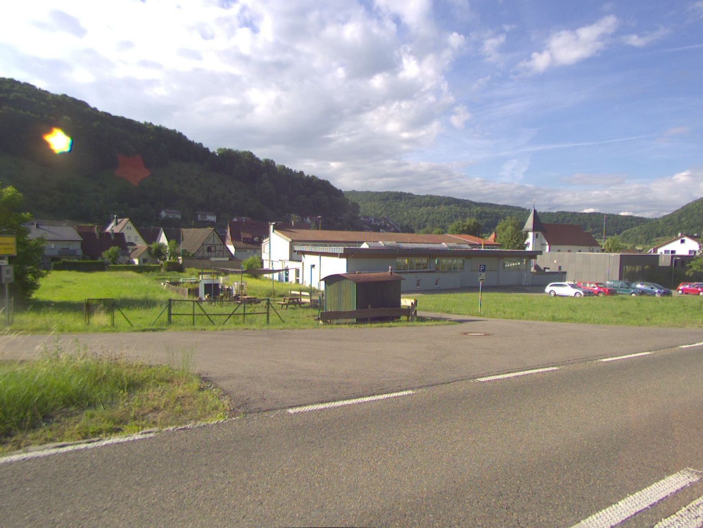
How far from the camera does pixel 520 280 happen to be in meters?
62.8

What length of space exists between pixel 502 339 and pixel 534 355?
7.46ft

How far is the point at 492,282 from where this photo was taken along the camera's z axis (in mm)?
59679

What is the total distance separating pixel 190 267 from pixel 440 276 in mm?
44546

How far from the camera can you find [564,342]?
9.45 metres

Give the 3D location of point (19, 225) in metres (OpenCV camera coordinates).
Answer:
(-21.96, -2.42, 27.61)

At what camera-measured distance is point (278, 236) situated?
67481mm

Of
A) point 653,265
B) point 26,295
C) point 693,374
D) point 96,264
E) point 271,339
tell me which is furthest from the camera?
point 653,265

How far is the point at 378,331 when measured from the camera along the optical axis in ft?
38.3

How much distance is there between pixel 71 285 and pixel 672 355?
47.4 m

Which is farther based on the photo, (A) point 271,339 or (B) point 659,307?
(B) point 659,307

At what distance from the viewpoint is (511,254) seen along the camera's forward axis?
62354 millimetres

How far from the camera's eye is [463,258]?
2283 inches

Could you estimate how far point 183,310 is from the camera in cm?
1767

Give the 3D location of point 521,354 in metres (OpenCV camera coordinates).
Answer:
(3.00, 1.53, 7.81)

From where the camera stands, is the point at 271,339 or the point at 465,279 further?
the point at 465,279

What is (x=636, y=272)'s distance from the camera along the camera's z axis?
2912 inches

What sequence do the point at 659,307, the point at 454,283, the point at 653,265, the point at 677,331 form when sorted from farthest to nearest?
the point at 653,265 → the point at 454,283 → the point at 659,307 → the point at 677,331

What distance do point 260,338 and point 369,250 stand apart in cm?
4104

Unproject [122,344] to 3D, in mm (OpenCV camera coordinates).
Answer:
(-5122, 1728, 9435)

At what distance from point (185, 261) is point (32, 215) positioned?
47.6m

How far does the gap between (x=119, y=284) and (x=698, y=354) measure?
1742 inches

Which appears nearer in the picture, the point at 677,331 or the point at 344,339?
the point at 344,339
